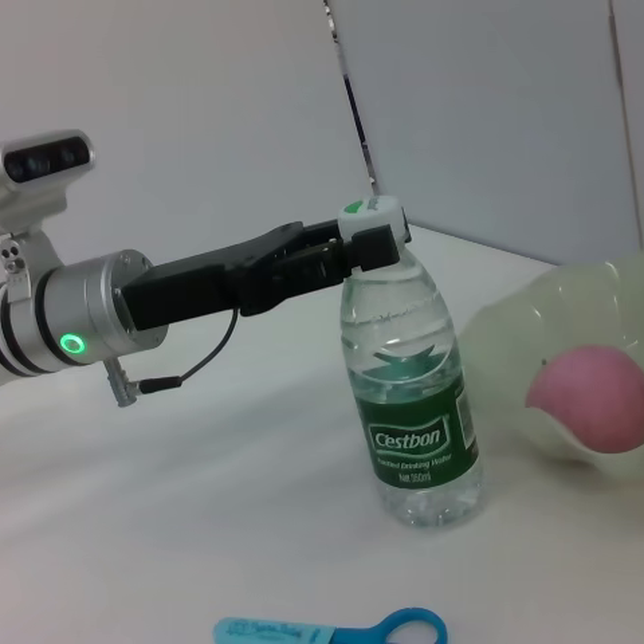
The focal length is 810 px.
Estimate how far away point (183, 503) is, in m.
0.533
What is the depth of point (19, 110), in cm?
75.8
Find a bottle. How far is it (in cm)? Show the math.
Pixel: (409, 401)
Opposite edges: (354, 390), (462, 366)
Span in pixels = √((462 − 354)² + (390 − 366)²) = 111 px
Real span ≈ 5.6 cm
Depth = focal length × real span / span in pixels = 810 × 5.6 / 111 = 40.9 cm
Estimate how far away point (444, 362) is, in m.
0.397
